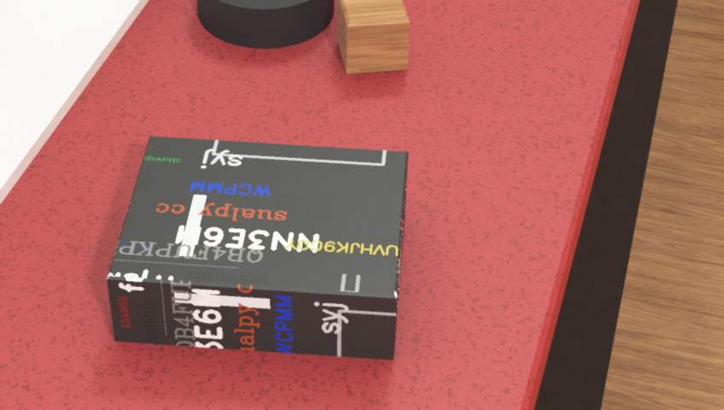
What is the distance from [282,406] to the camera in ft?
1.474

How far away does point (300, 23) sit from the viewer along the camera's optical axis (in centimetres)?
59.2

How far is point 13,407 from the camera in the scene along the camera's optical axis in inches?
17.59

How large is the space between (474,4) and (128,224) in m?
0.217

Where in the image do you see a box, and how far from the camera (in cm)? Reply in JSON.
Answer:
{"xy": [262, 248], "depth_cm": 46.1}

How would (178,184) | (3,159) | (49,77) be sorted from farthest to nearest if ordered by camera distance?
(49,77)
(3,159)
(178,184)

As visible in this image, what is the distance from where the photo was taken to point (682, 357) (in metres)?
1.755

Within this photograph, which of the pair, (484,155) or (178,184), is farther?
(484,155)

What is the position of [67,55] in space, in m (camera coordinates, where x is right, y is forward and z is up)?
(-0.117, 0.579, 0.059)

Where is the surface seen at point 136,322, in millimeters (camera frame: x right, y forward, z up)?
(-71, 461, -37)

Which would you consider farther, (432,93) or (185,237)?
(432,93)

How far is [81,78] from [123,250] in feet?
0.428

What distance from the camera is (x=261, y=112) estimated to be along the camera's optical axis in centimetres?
56.2

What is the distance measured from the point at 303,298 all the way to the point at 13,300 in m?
0.102

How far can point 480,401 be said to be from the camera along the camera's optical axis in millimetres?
452

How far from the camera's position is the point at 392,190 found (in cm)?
48.3

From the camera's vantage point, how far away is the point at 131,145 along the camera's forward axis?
1.789 feet

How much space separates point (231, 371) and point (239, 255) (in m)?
0.036
